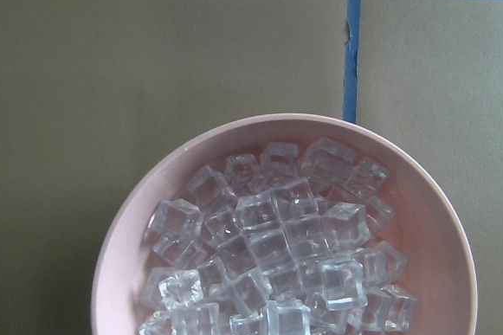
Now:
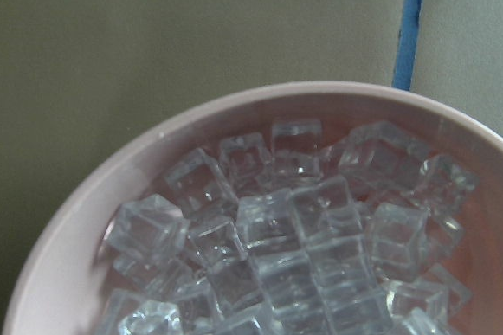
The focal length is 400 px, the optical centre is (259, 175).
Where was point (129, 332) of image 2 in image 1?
[166, 289]
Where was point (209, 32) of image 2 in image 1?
[211, 90]
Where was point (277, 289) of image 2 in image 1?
[265, 259]
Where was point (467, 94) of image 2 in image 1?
[398, 121]
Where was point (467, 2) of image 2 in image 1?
[390, 58]
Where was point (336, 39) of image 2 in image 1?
[299, 89]
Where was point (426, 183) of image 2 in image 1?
[357, 177]
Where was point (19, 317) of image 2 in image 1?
[105, 264]
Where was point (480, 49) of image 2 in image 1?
[404, 89]
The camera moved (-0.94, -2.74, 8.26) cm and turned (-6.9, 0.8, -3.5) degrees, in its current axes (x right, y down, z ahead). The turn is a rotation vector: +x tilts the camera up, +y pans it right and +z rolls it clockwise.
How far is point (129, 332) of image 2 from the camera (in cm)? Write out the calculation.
Match in image 1: (166, 289)
Lens distortion: small
With the camera's turn undone = (166, 289) rotated by (6.9, -0.8, 3.5) degrees = (157, 233)
Disparity in y = 233 - 332 = -99 px
Pixels from centre = 233 - 175 = 58 px
Depth = (focal length · move down - pixels from centre · move ahead) / disparity = (400 · (-2.74) - 58 · 8.26) / (-99) = (-1096 - 479.08) / (-99) = -1575.08 / (-99) = 15.9 cm
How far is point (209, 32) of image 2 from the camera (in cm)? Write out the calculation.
Match in image 1: (211, 90)
Lens distortion: small
With the camera's turn undone = (211, 90) rotated by (6.9, -0.8, 3.5) degrees = (211, 35)
Disparity in y = 35 - 32 = 3 px, too small to triangulate
Estimated depth ≈ 20.8 cm
